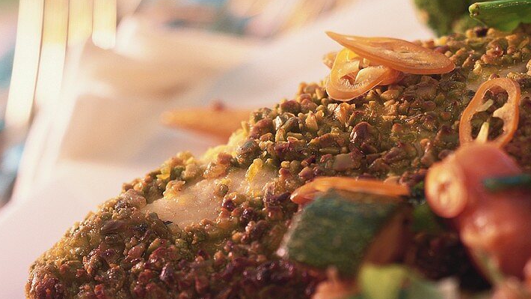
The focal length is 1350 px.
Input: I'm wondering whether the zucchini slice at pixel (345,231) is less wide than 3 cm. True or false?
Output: true
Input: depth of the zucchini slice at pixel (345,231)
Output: Looking through the camera, the zucchini slice at pixel (345,231) is about 25.0 cm away.
